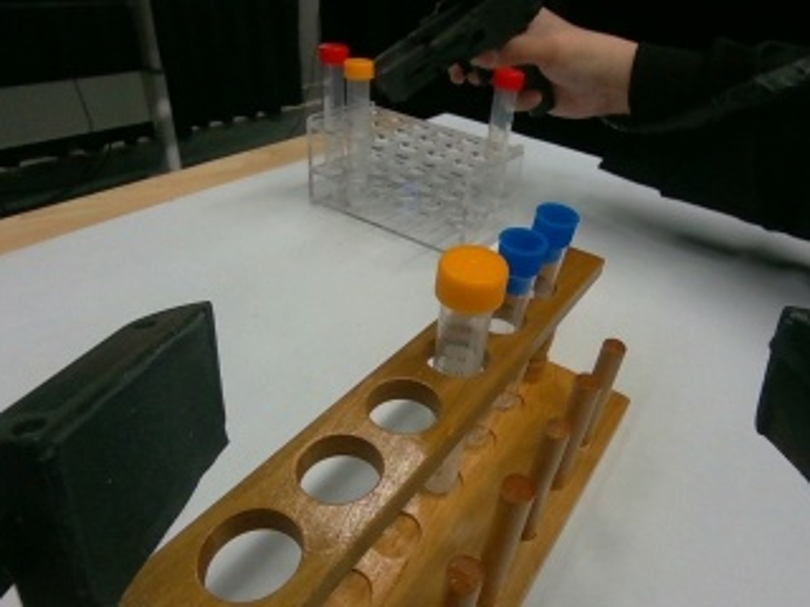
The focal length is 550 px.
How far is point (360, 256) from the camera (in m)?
0.405
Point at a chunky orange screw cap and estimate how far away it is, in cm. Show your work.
Position in the image: (472, 269)
Endpoints: (436, 279), (507, 279)
Size in the image = 507 - 436 = 71 px
True size: about 2.0 cm
Depth = focal length * true size / size in the image = 550 * 2.0 / 71 = 15.5 cm
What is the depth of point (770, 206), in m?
0.390
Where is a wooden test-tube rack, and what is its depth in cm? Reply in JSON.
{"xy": [406, 560], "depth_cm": 19.8}
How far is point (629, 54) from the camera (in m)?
0.407
